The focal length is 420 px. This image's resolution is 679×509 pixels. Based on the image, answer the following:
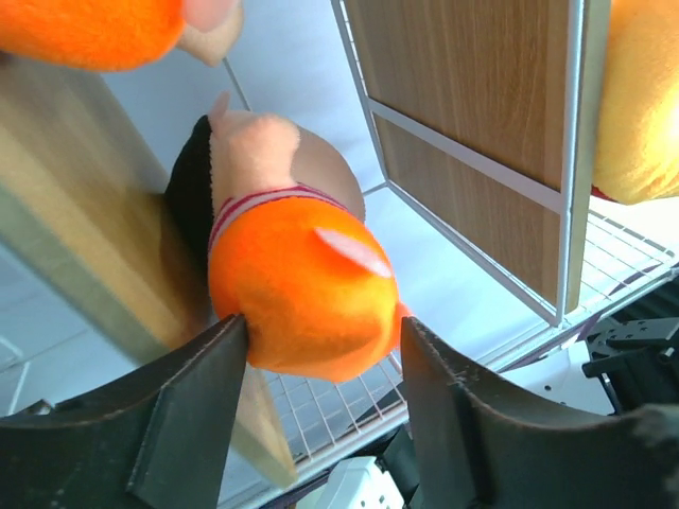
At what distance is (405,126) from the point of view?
0.890 ft

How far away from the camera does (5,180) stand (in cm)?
8.5

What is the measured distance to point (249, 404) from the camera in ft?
0.566

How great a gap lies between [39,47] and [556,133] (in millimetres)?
159

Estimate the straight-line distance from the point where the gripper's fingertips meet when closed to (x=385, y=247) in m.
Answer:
0.329

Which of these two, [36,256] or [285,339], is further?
[285,339]

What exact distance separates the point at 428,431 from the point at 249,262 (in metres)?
0.075

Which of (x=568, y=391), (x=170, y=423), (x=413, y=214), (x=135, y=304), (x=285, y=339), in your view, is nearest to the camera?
(x=170, y=423)

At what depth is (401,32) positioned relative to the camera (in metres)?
0.222

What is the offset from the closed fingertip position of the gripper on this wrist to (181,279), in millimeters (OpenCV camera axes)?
(-62, -15, 28)

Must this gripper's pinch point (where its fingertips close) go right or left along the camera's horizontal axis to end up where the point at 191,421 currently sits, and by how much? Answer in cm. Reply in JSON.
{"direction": "left", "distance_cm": 2.7}

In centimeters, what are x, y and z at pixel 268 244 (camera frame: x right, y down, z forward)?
(-2.6, -0.4, 13.7)

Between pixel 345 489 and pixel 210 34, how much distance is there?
1.162ft

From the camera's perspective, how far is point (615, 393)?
1.145ft

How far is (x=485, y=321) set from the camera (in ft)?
2.001

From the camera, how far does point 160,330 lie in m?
0.125

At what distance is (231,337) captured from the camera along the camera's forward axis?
128 millimetres

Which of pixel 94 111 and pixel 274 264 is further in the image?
pixel 94 111

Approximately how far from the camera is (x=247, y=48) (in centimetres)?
32.5

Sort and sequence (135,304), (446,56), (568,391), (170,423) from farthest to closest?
(568,391) > (446,56) > (135,304) > (170,423)

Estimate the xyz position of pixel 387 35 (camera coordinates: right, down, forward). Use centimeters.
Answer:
(2.4, -12.9, 23.7)

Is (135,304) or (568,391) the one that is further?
(568,391)

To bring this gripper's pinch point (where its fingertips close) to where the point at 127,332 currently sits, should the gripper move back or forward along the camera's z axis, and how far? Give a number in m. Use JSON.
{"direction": "back", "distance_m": 0.033}

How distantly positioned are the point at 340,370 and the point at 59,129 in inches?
4.73

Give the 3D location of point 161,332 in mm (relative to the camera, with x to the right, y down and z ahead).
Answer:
(-56, 23, 125)

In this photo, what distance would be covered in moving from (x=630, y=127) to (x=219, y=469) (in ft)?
0.570

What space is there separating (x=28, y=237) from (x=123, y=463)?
59 millimetres
